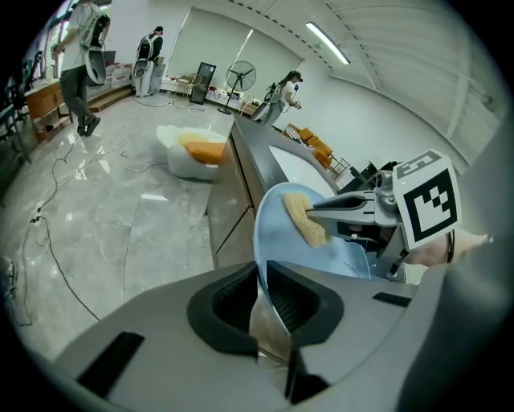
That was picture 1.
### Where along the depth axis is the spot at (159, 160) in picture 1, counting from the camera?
89.5 cm.

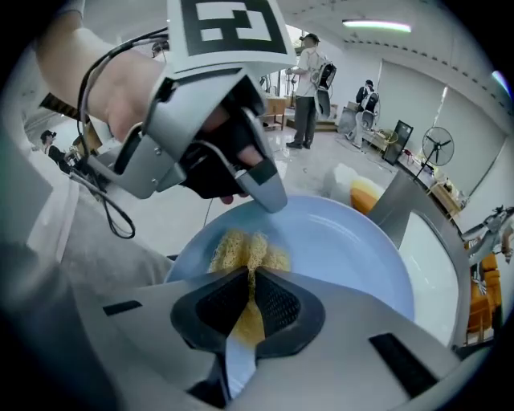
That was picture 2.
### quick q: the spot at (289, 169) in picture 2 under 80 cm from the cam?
No.

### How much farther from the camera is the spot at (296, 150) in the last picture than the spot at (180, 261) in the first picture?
128.7 cm.

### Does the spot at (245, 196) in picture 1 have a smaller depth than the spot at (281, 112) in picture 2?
Yes.

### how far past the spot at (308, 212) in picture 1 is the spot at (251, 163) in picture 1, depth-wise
9.5 cm.

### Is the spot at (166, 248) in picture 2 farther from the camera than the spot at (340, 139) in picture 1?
No.

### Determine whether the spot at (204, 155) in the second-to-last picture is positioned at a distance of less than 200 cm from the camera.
Yes.

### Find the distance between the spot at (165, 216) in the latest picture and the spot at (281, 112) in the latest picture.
289.8 cm.

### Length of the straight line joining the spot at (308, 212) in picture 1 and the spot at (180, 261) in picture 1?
76.3 cm.

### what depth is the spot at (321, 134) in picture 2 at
254.2 cm.

